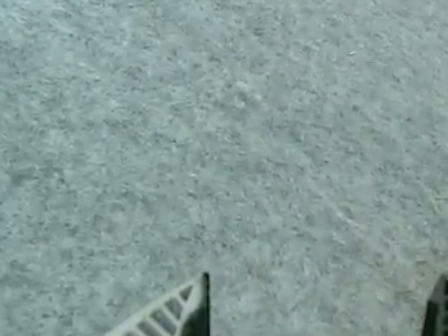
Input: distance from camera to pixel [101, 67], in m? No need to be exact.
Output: 0.23
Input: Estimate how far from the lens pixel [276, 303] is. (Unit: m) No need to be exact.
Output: 0.20
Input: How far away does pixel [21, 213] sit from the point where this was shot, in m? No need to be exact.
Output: 0.18
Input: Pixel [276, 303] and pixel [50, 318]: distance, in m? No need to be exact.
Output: 0.07
